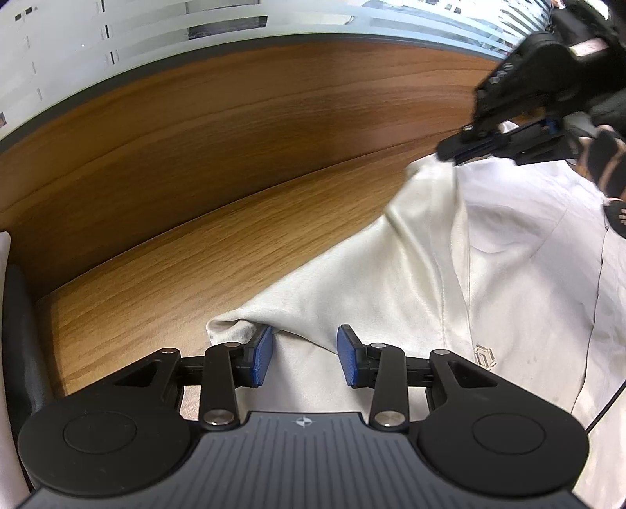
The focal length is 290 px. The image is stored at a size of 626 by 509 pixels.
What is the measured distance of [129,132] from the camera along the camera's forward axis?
163 millimetres

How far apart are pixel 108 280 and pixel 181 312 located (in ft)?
0.27

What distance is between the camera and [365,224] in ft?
0.77

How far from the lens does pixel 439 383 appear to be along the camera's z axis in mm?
73

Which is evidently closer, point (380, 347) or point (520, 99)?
point (380, 347)

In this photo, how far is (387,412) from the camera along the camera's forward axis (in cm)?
6.1

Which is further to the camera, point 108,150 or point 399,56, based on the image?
point 399,56

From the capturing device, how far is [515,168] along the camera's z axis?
1.046ft

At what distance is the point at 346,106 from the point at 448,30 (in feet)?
0.69

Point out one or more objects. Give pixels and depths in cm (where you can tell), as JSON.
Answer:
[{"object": "cream-white garment", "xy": [450, 282], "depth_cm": 17.4}, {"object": "wooden table", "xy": [196, 165], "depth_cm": 21.1}, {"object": "dark chair", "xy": [20, 333]}, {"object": "frosted glass wall", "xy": [117, 39]}, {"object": "thin black cable", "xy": [612, 400]}]

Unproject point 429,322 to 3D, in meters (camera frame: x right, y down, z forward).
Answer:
(0.075, 0.037, 0.166)

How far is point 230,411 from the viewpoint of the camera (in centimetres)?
6.1

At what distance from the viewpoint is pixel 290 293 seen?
0.535ft

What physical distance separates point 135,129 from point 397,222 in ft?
0.65

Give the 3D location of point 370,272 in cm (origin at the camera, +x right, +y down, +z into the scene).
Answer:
(4.1, 0.6, 18.4)

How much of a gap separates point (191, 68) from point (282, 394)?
21.8 centimetres

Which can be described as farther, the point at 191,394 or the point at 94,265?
the point at 94,265

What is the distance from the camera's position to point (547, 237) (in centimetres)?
23.5
